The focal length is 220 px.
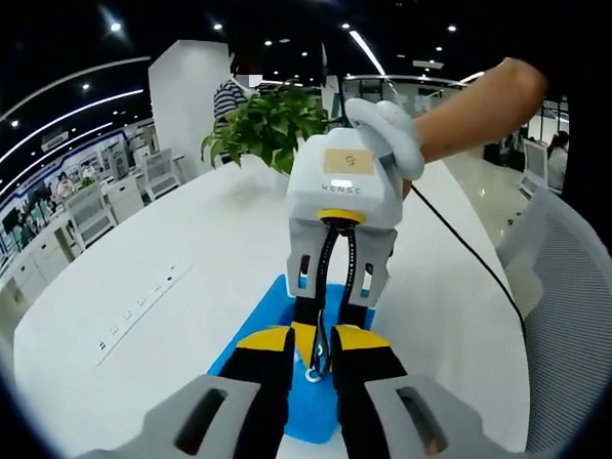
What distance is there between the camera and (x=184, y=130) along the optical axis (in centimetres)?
244.9

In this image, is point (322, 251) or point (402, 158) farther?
point (322, 251)

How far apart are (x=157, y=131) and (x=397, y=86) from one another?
5.792 metres

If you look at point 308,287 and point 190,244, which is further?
point 190,244

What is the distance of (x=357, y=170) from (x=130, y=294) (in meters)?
0.459

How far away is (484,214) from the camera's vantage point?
183.7cm

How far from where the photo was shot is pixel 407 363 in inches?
7.30

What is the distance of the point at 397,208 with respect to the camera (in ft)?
0.379

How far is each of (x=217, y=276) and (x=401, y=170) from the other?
337 millimetres

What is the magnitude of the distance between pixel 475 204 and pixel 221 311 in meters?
2.858

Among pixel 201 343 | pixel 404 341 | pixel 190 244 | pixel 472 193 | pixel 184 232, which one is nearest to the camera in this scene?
pixel 404 341

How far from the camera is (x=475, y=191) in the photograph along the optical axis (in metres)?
2.365

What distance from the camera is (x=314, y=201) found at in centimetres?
10.8

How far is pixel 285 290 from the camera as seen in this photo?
0.263 m

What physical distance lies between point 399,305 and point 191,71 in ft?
11.579

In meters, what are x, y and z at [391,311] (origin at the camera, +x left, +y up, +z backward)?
(-0.110, -0.107, -0.251)

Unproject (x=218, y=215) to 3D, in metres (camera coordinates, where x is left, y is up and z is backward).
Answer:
(0.241, 0.038, -0.566)

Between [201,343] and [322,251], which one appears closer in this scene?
[322,251]

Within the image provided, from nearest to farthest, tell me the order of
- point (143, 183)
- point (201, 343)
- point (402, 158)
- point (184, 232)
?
point (402, 158) → point (201, 343) → point (184, 232) → point (143, 183)

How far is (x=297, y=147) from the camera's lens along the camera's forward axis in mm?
598

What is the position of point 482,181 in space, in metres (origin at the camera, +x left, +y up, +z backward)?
(-2.894, 0.788, -2.628)

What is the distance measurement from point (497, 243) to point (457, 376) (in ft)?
6.701

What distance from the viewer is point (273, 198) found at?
2.046ft
